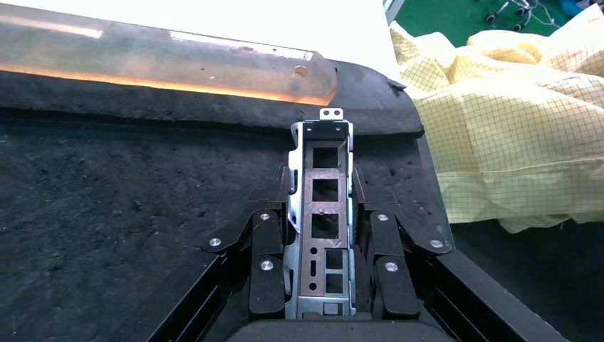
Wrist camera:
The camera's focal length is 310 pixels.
Input: The surface at [200, 260] — depth, in centimetres? Roughly is fine. Tell me briefly.
Output: Depth: 9 centimeters.
Input: The surface at [335, 183] — depth, in centimetres? Roughly is fine. Tell me briefly.
Output: Depth: 15 centimeters.
Input: The surface at [433, 169] — depth, in centimetres? Roughly is fine. Tell me briefly.
Output: Depth: 23 centimeters.
Input: The surface at [547, 25] — depth, in centimetres? Roughly is fine. Tell me briefly.
Output: Depth: 227 centimeters.
Input: The surface at [432, 192] — depth, in centimetres? Roughly is fine. Tell me briefly.
Output: Depth: 21 centimeters.
Input: The surface at [203, 173] — depth, in centimetres? Roughly is fine. Tell me briefly.
Output: Depth: 17 centimeters.
